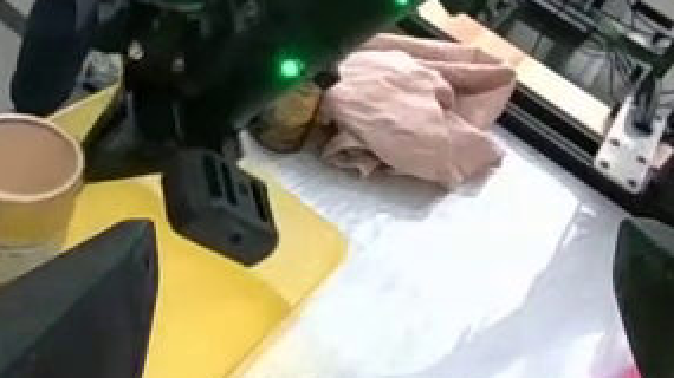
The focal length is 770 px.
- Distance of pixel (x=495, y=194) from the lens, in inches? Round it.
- 27 inches
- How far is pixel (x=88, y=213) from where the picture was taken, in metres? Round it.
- 0.49 metres
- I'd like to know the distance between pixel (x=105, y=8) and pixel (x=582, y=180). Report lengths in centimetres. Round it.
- 56 centimetres
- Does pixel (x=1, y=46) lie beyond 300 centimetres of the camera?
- no
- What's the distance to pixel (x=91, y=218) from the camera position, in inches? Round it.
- 19 inches
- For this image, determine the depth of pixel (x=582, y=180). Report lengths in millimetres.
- 748 millimetres
